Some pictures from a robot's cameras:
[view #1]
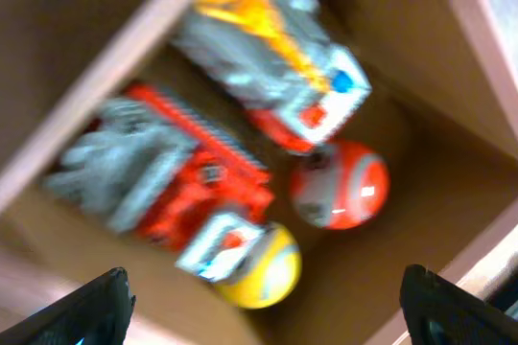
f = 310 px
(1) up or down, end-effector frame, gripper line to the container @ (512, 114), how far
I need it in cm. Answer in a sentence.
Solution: Go 3.4 centimeters up.
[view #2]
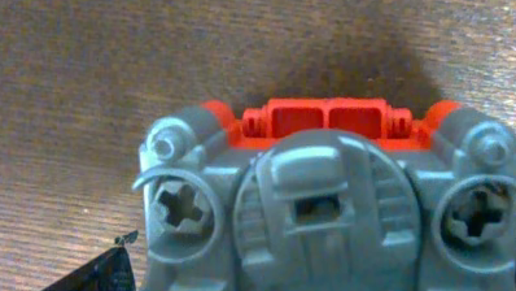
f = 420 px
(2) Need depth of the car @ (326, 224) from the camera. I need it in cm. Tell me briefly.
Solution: Estimated at 6.8 centimeters.
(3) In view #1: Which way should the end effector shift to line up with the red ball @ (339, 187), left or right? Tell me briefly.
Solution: Confirmed: right.
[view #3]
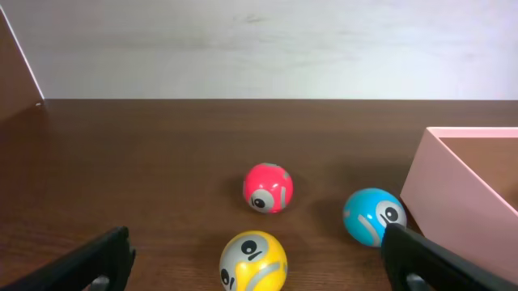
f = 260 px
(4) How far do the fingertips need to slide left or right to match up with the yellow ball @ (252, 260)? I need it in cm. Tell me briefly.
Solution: Maybe 0.5 centimeters left.
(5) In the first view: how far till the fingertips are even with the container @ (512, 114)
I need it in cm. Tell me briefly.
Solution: 6.9 centimeters more.
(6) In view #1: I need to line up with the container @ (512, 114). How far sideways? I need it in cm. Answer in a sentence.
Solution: My estimate is 11.3 centimeters right.
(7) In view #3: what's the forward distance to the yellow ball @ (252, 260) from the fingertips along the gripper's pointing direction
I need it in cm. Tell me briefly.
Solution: 7.2 centimeters more.
